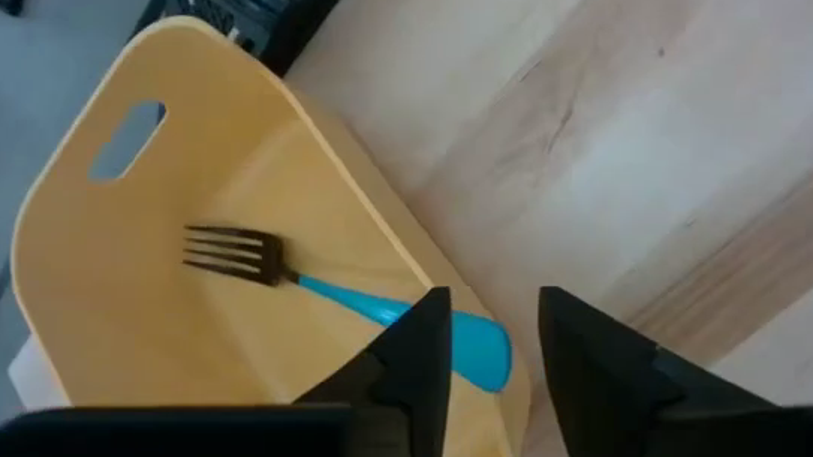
How far does the fork at pixel x=244, y=255 lie from the point of view of this shot? Give it in cm. Answer in a sentence.
The estimated depth of the fork at pixel x=244, y=255 from the camera is 24.2 cm.
Where is the fork at pixel x=244, y=255 left-right relative to the gripper fingers, and how far? Give it in cm. Answer in a sentence.
In the left-right direction, the fork at pixel x=244, y=255 is displaced from the claw by 11.4 cm left.
